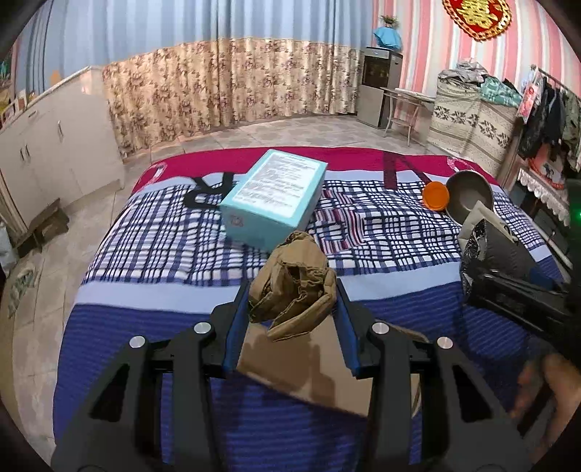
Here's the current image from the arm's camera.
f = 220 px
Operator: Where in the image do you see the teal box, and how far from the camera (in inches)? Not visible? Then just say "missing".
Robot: (275, 196), 7.7 inches
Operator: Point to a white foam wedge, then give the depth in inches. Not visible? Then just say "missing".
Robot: missing
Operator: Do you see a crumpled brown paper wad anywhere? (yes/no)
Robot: yes
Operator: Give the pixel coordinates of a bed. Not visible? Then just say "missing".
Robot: (152, 254)
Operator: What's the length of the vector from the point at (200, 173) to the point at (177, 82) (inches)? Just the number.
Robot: 75.5
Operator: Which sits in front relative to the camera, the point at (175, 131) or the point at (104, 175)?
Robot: point at (104, 175)
